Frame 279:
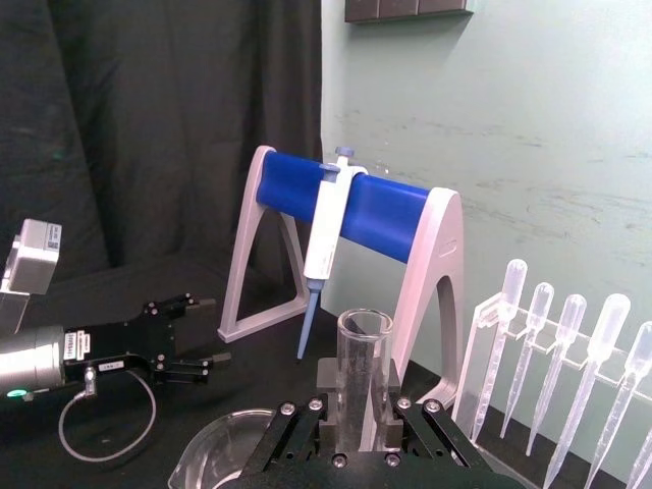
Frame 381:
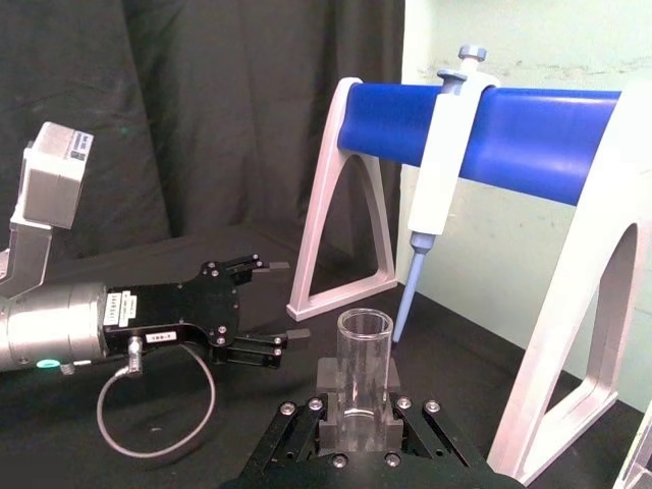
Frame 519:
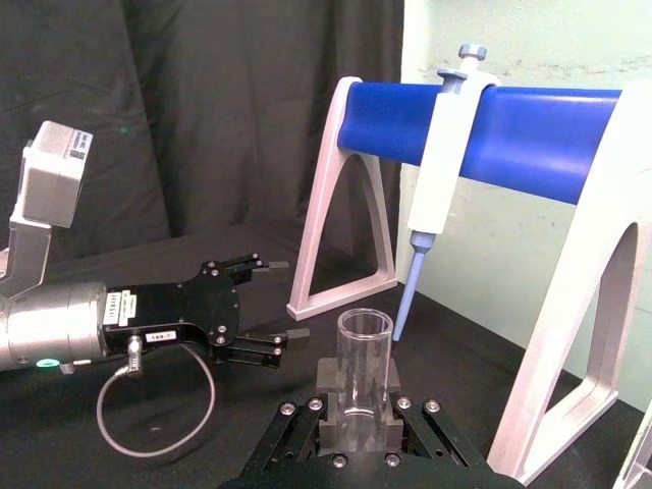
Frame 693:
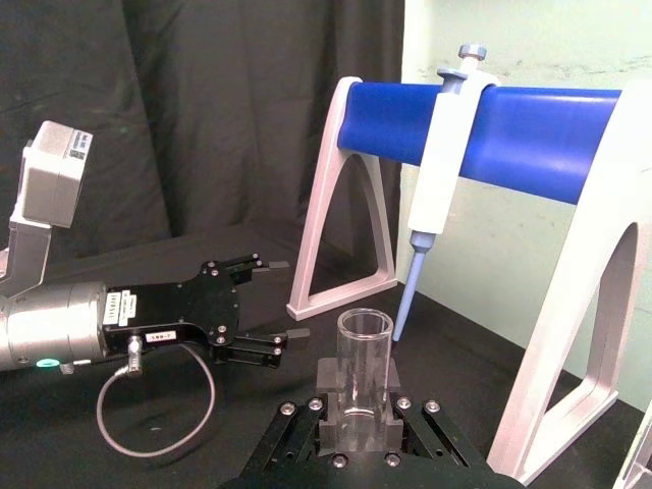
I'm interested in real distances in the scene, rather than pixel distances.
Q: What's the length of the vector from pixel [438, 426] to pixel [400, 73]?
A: 80.0 cm
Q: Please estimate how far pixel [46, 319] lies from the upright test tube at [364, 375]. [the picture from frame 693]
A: 23.9 cm
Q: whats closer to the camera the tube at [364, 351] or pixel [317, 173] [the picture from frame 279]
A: The tube at [364, 351]
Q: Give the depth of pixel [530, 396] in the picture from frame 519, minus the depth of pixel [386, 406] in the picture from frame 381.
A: 12.7 cm
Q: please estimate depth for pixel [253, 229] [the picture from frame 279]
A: 55.8 cm
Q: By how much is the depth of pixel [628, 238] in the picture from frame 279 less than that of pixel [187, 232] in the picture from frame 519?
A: 15.2 cm
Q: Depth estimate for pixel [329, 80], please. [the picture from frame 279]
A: 91.9 cm
